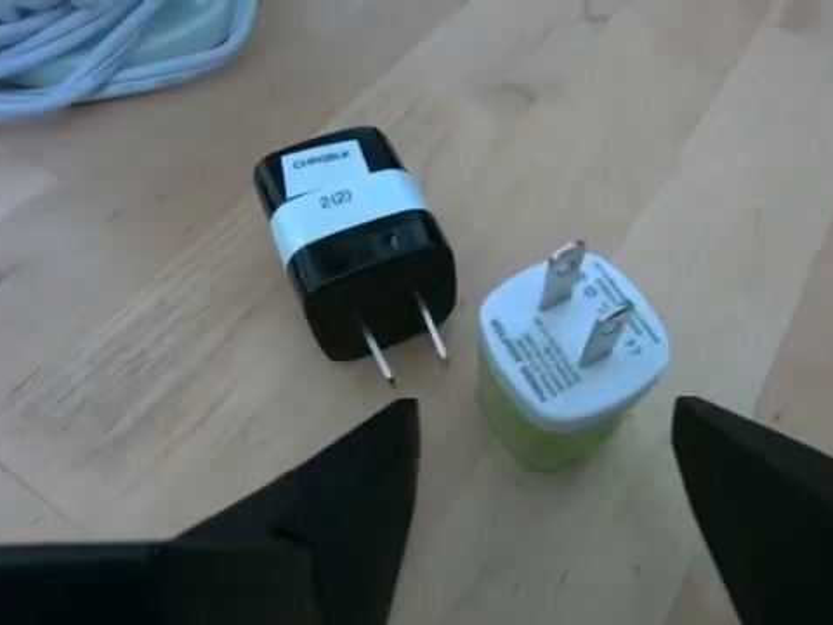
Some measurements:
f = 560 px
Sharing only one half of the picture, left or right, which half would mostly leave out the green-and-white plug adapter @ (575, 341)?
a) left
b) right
a
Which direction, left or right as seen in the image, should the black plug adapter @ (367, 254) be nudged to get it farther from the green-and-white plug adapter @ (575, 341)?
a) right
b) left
b
